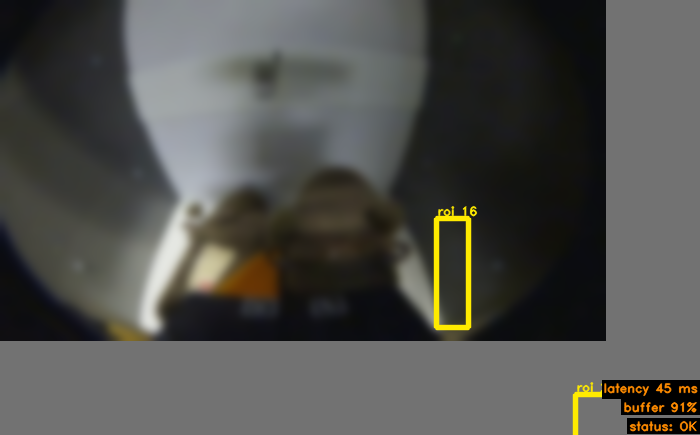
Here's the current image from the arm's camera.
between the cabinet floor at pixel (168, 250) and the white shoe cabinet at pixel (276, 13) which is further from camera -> the cabinet floor
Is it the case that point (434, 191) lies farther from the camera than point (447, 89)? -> yes
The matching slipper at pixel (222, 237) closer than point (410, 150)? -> yes
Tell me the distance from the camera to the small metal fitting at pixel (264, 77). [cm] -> roughly 18.1 cm
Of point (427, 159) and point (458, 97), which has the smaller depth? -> point (458, 97)
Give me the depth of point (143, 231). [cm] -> roughly 20.3 cm
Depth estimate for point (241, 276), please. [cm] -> roughly 9.5 cm
